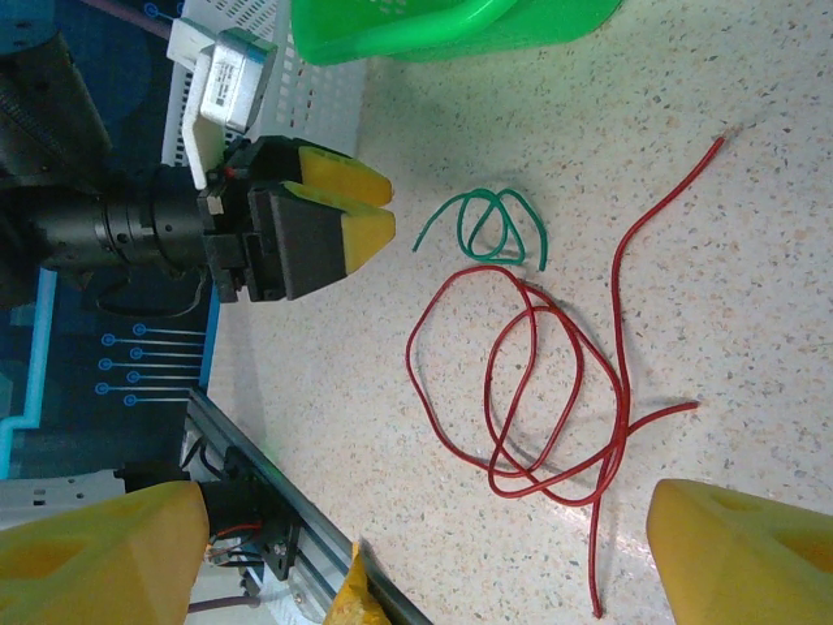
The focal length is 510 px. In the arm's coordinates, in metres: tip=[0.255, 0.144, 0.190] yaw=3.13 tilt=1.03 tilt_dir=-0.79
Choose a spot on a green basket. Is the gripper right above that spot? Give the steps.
Green basket: at (527, 25)
Spot straight below the gripper: (760, 452)
Offset right in the image ≈ -0.062 m
Offset up in the image ≈ 0.211 m
Image right, in the arm's axes = (cos(yaw), sin(yaw)) = (cos(3.13), sin(3.13)) = (-1.000, 0.012)
Image up, in the arm's axes = (-sin(yaw), cos(yaw)) = (-0.012, -1.000)
Move = offset right × image right + offset up × image up = -0.062 × (-1.000, 0.012) + 0.211 × (-0.012, -1.000) = (0.059, -0.212) m
Goal = tip + move = (0.255, 0.144) + (0.059, -0.212) = (0.314, -0.068) m
Length of the move = √(0.059² + (-0.212)²) = 0.220 m
Lined up (within 0.02 m)? 0.220 ≥ 0.02, so no
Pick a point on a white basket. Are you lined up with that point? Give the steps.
White basket: at (310, 103)
Spot straight below the gripper: (760, 452)
Offset right in the image ≈ -0.275 m
Offset up in the image ≈ 0.272 m
Image right, in the arm's axes = (cos(yaw), sin(yaw)) = (cos(3.13), sin(3.13)) = (-1.000, 0.012)
Image up, in the arm's axes = (-sin(yaw), cos(yaw)) = (-0.012, -1.000)
Move = offset right × image right + offset up × image up = -0.275 × (-1.000, 0.012) + 0.272 × (-0.012, -1.000) = (0.272, -0.275) m
Goal = tip + move = (0.255, 0.144) + (0.272, -0.275) = (0.527, -0.131) m
Length of the move = √(0.272² + (-0.275)²) = 0.387 m
Lined up (within 0.02 m)? 0.387 ≥ 0.02, so no
